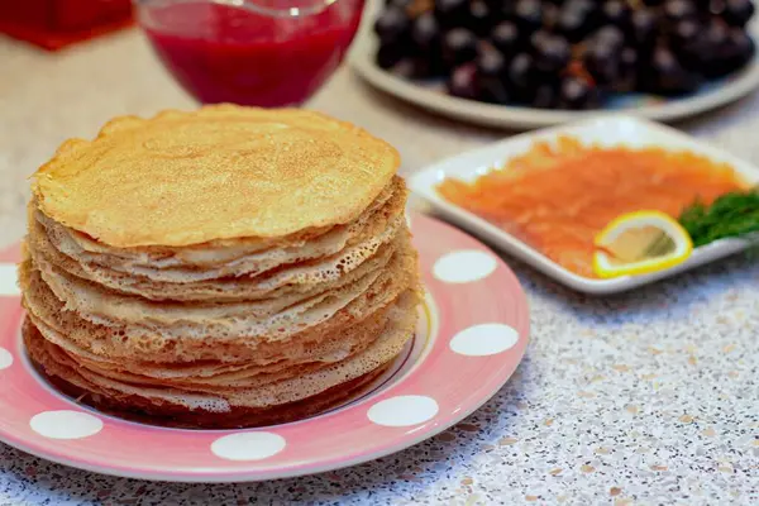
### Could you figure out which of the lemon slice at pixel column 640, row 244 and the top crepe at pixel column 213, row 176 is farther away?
The lemon slice is further.

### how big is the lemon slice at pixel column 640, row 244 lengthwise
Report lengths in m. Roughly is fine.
Maybe 0.06 m.

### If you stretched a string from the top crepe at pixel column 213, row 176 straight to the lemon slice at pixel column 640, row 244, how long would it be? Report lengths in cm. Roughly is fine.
Straight line: 28 cm.

